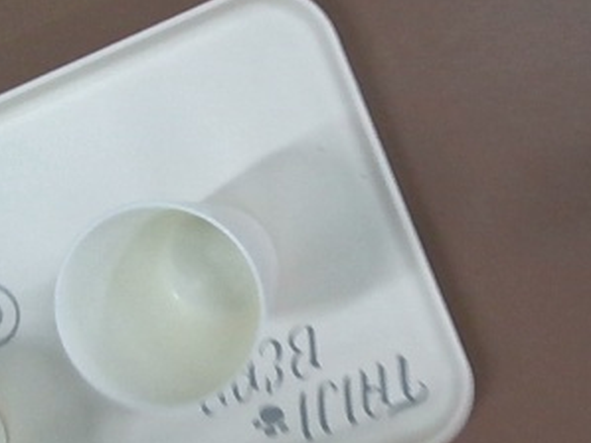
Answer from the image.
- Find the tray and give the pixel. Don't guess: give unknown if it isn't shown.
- (333, 155)
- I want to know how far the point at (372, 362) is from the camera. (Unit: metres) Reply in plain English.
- The depth of the point at (372, 362) is 0.351 meters.
